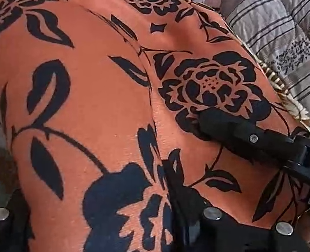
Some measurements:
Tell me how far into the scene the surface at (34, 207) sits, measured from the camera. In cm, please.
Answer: 7.5
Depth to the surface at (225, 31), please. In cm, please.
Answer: 21.1
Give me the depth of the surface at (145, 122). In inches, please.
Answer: 4.2
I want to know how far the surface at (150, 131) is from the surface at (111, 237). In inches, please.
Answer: 1.9
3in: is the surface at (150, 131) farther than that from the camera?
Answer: Yes.
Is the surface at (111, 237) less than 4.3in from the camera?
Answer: Yes.
